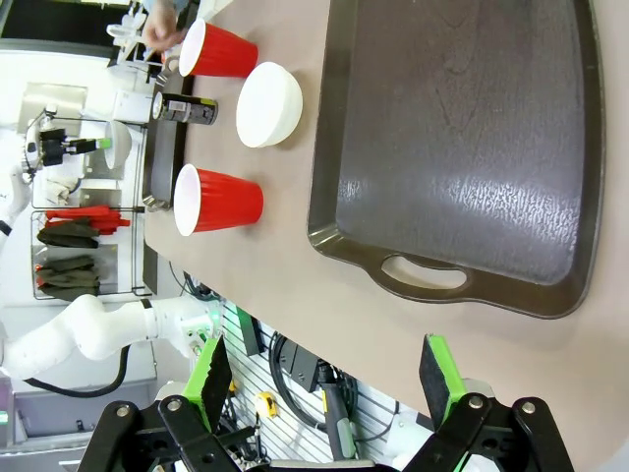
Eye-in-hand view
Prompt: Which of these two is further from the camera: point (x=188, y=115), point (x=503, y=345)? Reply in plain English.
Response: Point (x=188, y=115) is more distant.

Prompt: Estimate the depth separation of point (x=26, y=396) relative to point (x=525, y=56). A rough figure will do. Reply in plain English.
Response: It's 268 cm farther away.

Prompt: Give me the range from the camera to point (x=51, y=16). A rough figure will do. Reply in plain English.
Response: It's 223 cm away.

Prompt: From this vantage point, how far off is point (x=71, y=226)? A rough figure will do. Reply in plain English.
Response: Looks like 308 cm.

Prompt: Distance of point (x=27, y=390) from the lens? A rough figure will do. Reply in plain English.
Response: Depth: 291 cm.

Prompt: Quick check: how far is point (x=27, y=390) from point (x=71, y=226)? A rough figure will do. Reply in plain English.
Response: About 209 cm apart.

